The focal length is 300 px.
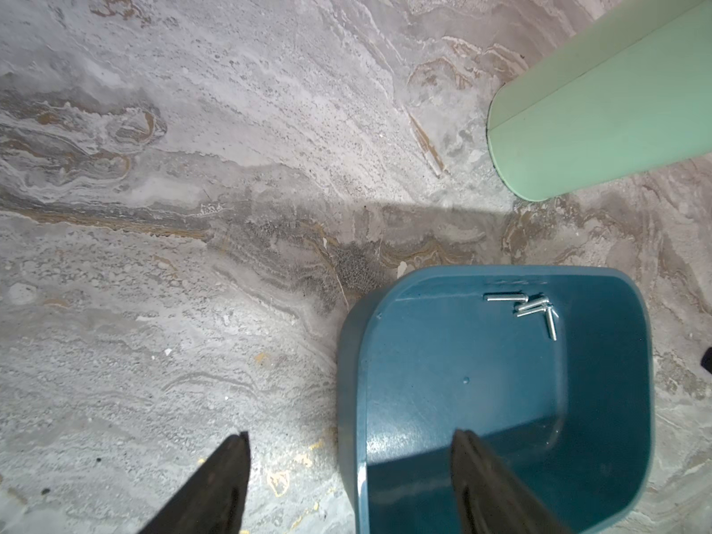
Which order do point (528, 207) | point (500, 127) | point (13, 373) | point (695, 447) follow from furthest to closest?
1. point (695, 447)
2. point (528, 207)
3. point (500, 127)
4. point (13, 373)

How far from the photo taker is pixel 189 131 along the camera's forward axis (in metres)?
0.173

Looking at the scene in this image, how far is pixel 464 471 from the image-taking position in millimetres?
87

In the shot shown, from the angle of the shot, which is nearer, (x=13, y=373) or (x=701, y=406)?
(x=13, y=373)

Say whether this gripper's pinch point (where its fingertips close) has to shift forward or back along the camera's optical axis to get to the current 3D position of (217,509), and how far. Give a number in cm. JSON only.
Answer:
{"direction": "back", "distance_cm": 2.2}

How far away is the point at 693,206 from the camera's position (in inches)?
15.25

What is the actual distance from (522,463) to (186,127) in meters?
0.340

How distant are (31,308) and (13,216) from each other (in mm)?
42

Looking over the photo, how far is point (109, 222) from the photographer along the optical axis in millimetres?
157

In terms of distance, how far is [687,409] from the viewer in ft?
1.221

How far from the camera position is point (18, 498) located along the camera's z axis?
13.9 centimetres

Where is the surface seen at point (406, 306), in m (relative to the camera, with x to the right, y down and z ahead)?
(0.036, 0.027, 0.218)

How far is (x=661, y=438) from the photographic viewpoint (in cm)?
34.7

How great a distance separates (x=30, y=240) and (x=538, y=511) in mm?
224

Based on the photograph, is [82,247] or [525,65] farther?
[525,65]

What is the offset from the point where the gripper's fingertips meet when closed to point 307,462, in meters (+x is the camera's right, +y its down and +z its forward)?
(-0.030, 0.066, 0.097)

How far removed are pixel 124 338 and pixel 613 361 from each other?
341 millimetres

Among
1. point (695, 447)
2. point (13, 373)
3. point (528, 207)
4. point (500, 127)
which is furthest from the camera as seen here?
point (695, 447)

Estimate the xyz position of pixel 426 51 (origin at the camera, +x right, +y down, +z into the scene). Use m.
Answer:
(0.054, -0.157, 0.237)

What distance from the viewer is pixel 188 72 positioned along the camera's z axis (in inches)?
6.84

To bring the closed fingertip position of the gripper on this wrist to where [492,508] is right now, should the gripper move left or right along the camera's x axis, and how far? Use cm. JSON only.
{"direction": "right", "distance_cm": 3.5}

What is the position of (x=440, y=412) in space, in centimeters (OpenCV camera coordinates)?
(6.4, 10.3, 22.7)

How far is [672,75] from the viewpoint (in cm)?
15.4

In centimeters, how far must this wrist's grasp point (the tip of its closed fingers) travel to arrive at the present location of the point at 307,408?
10.8

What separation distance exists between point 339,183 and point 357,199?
0.65 inches

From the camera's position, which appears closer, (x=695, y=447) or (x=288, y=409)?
(x=288, y=409)

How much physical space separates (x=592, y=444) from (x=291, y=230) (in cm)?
29.1
